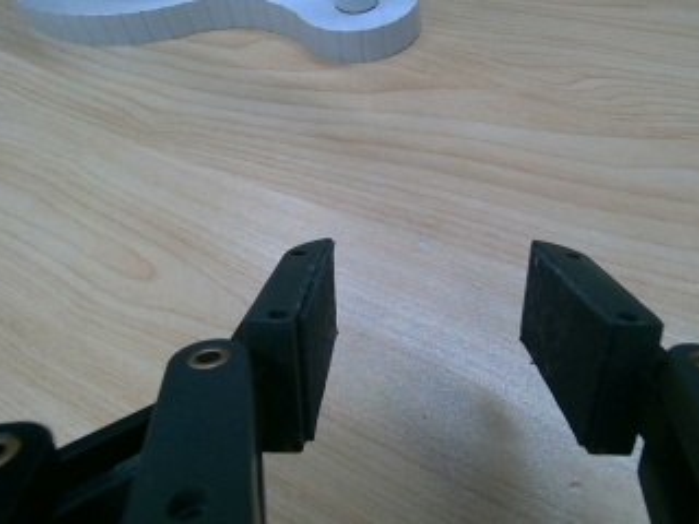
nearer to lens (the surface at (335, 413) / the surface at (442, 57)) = The surface at (335, 413).
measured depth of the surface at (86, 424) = 12.9 cm.
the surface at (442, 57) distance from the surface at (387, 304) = 13.0 cm.
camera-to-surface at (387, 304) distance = 14.0 cm.
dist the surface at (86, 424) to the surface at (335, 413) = 6.5 cm.
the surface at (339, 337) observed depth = 13.5 cm.
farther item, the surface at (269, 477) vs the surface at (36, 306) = The surface at (36, 306).
